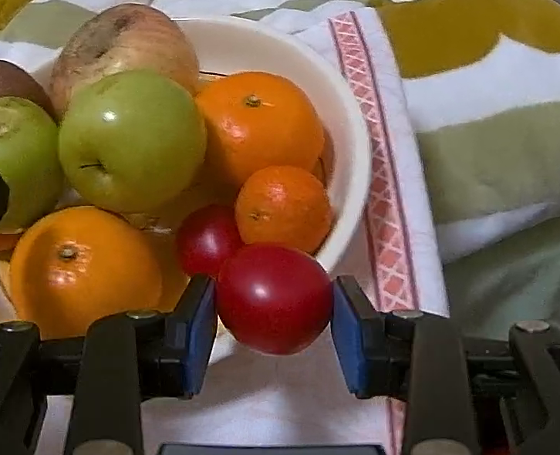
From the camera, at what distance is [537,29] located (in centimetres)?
41.4

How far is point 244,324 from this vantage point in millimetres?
132

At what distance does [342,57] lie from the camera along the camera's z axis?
31.7cm

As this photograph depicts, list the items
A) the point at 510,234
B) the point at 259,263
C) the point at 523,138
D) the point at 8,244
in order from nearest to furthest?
the point at 259,263
the point at 8,244
the point at 523,138
the point at 510,234

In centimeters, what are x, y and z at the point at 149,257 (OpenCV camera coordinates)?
(-4.7, 1.1, 20.4)

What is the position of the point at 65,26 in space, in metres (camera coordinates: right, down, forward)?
(-0.245, -0.223, 0.594)

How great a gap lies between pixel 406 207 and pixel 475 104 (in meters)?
0.211

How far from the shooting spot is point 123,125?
0.613 ft

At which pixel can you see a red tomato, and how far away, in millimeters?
(210, 239), 217 millimeters

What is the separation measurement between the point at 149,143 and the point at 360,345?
4.45 inches

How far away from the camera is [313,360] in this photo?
216mm

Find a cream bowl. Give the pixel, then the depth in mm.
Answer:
(351, 118), 236 mm

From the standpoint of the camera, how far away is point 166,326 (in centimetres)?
10.7

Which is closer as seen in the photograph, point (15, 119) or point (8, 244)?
point (15, 119)

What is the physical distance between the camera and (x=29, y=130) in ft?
0.644

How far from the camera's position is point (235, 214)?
0.727 feet

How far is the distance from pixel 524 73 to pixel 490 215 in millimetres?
112

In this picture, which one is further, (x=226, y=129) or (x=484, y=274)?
(x=484, y=274)

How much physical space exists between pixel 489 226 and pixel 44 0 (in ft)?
1.819
